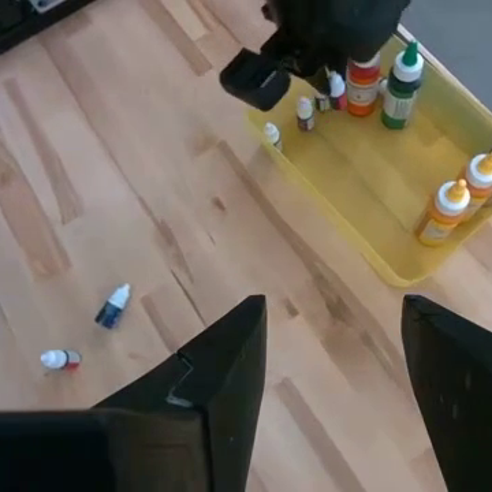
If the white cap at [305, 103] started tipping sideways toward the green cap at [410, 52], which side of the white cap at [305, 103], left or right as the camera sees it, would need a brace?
right

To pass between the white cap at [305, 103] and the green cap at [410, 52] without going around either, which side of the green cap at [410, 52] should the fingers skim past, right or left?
left

